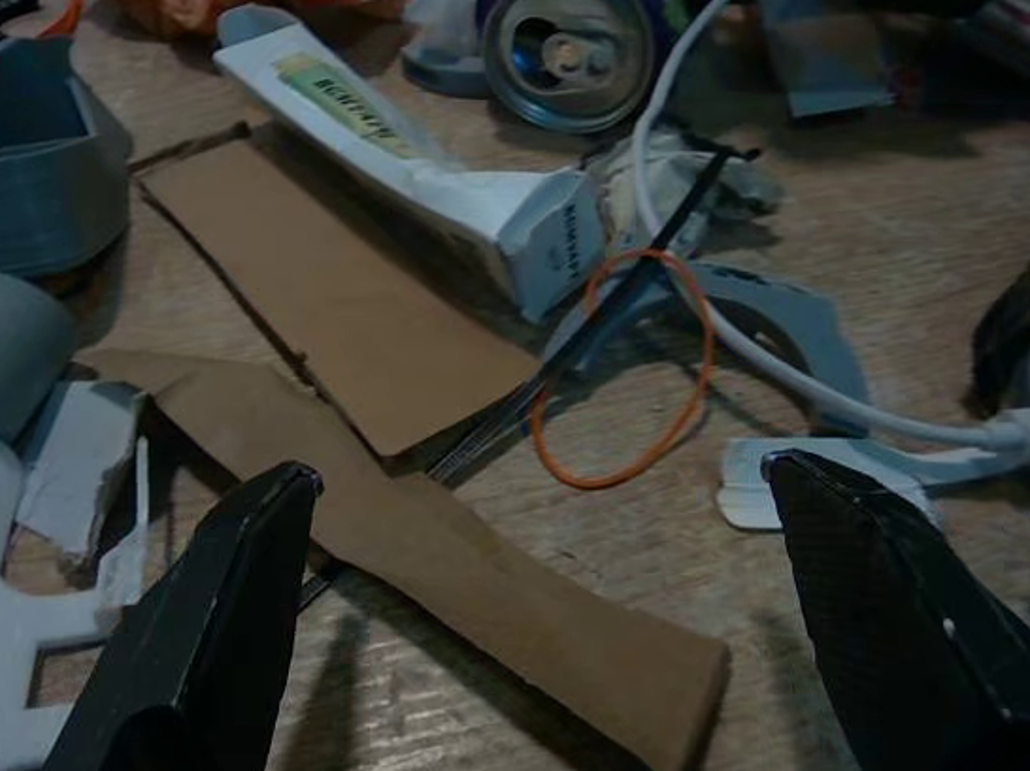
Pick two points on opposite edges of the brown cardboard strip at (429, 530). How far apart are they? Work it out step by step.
True size ≈ 12.5 cm
Edges: (176, 356), (710, 724)
Apparent size = √((710 - 176)² + (724 - 356)²) = 649 px
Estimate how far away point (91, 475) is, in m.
0.15
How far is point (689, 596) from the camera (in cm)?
13.8
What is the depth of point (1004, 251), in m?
0.20
